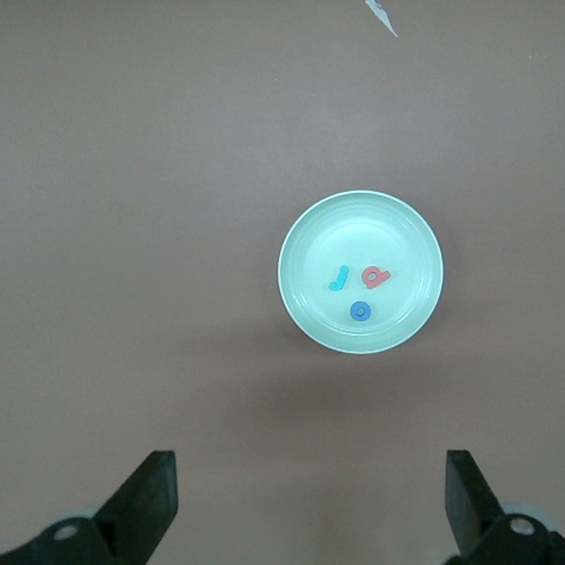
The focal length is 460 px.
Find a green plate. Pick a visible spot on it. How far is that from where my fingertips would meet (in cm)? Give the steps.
Where the fingertips would meet: at (312, 460), depth ≈ 16.4 cm
Green plate: at (357, 236), depth ≈ 55.9 cm
Forward = object depth − fingertip depth = 55.9 − 16.4 = 39.5 cm
Right of the fingertips ≈ 3.0 cm
Down from the fingertips ≈ -12.5 cm
Total distance = √(forward² + right² + down²) = √(39.5² + 3.0² + (-12.5)²) = 41.5 cm
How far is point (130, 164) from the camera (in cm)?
54.8
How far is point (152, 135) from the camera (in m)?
0.54
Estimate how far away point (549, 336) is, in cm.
58.9
